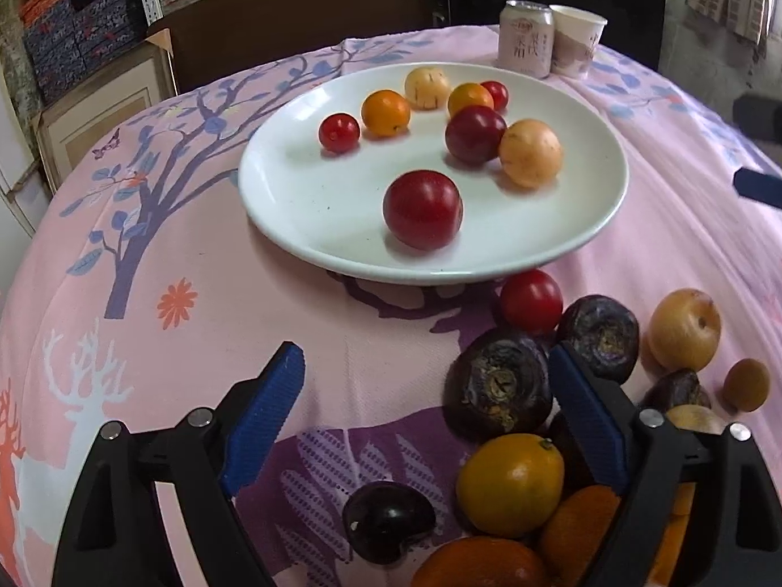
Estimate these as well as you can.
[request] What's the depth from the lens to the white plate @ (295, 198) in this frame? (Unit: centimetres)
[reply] 20.9 cm
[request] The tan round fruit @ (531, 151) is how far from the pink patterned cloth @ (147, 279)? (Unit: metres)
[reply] 0.259 m
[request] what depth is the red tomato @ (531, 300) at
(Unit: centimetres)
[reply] 14.2 cm
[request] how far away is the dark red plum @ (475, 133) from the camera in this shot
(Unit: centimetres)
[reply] 20.5 cm
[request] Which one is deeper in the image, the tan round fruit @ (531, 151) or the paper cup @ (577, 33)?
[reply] The paper cup
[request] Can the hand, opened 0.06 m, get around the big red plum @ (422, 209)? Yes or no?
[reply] Yes
